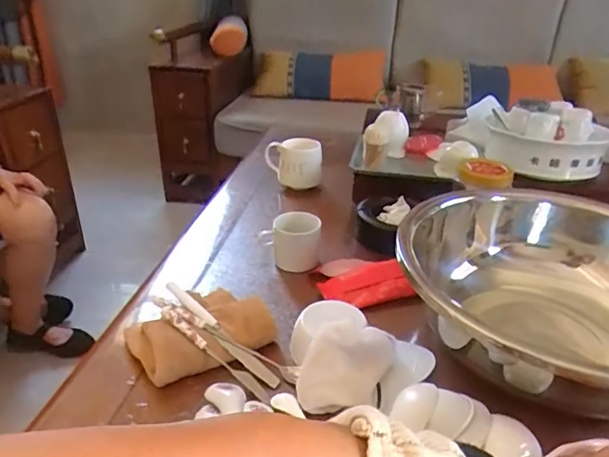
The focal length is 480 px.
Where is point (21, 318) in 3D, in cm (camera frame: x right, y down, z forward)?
(-72.1, 23.0, 122.8)

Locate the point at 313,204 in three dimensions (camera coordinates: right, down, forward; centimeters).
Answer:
(1.9, -5.1, 101.0)

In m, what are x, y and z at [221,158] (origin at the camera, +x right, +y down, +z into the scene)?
(-0.340, -0.286, 1.966)

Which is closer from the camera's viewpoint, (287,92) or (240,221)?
(240,221)

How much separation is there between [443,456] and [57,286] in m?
1.621

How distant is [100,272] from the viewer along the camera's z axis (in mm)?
1655

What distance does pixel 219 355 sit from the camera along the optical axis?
539 millimetres

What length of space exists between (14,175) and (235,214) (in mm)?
539

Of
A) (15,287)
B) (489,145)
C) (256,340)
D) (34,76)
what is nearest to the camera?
(256,340)

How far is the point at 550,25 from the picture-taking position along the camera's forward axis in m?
2.122

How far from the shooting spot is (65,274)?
1.613 meters

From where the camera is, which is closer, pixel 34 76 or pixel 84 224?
pixel 34 76

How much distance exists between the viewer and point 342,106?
203.0 centimetres

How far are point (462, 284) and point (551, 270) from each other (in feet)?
0.376

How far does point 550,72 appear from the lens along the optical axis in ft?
6.945

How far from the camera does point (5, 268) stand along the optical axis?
115.7cm

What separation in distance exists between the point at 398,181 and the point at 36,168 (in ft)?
3.202

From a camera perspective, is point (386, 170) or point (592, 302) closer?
point (592, 302)

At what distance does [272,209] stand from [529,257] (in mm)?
473

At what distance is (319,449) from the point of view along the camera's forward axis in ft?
0.779

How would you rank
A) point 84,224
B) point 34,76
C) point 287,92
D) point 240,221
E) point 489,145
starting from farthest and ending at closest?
point 287,92
point 84,224
point 34,76
point 489,145
point 240,221

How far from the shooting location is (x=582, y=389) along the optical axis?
465 mm

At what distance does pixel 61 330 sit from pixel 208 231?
1.678ft
